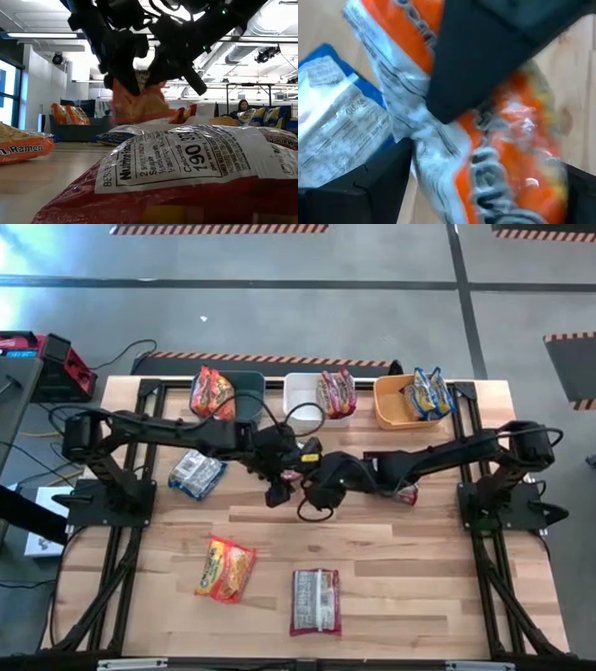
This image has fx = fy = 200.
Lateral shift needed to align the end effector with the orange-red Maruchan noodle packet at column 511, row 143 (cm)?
1.3 right
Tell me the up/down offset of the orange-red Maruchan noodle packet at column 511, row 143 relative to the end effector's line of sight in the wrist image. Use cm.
2.3 up
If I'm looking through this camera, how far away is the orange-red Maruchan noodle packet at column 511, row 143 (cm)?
6.7
